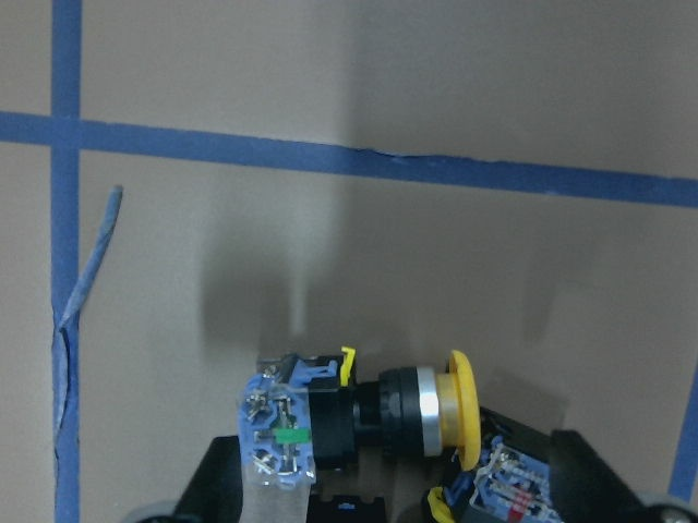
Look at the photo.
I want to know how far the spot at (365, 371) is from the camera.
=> 19 centimetres.
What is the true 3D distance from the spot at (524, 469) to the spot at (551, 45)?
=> 14 centimetres.
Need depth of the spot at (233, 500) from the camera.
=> 14 centimetres.
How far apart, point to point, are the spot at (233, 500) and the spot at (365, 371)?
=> 7 centimetres.
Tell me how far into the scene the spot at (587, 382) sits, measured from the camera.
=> 19 centimetres.
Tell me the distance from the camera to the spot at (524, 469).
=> 17 centimetres.
